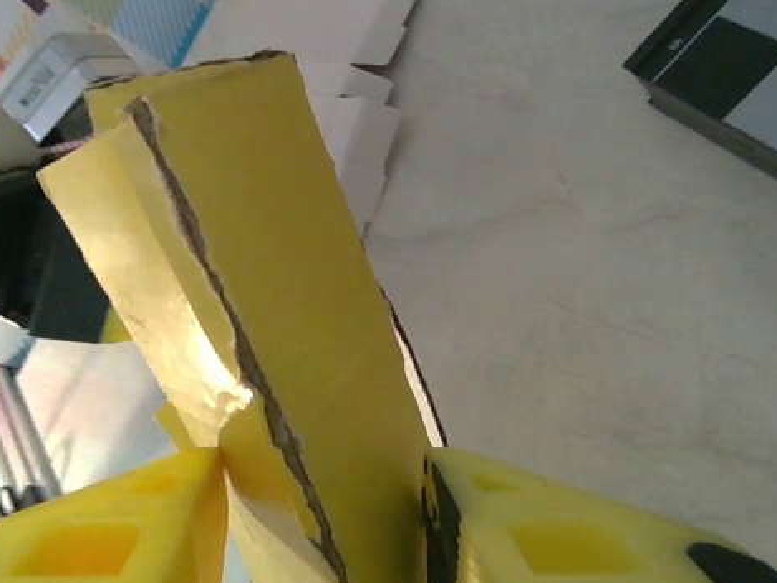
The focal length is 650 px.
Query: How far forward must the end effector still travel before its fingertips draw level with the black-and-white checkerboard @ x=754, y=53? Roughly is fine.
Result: 9 in more.
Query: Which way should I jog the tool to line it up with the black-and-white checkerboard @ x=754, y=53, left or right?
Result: Going by the photo, right.
